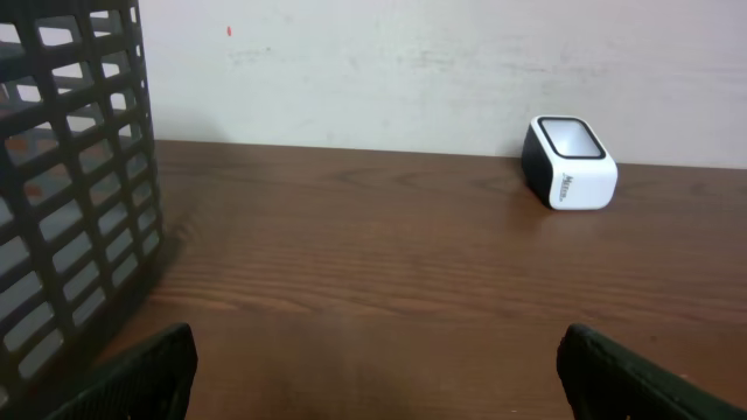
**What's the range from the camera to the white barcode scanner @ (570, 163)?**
It's about 0.457 meters away.

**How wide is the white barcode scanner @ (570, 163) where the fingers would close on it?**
0.116 meters, roughly.

